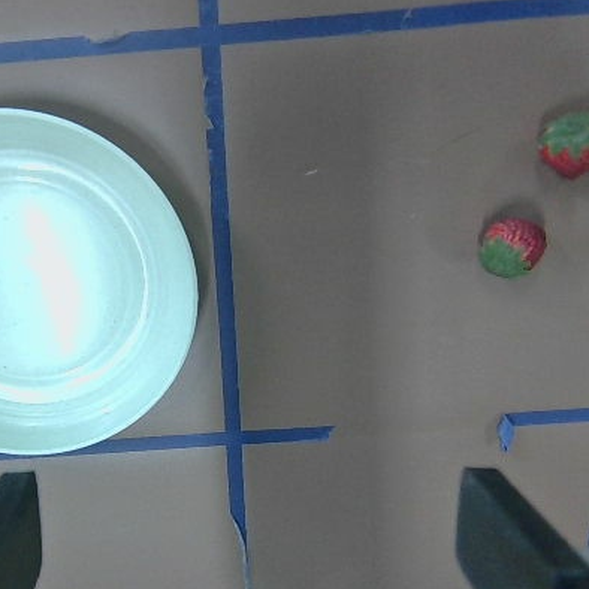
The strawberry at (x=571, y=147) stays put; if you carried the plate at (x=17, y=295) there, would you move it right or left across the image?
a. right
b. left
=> a
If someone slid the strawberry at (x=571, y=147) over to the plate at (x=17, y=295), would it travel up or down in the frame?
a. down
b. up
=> a
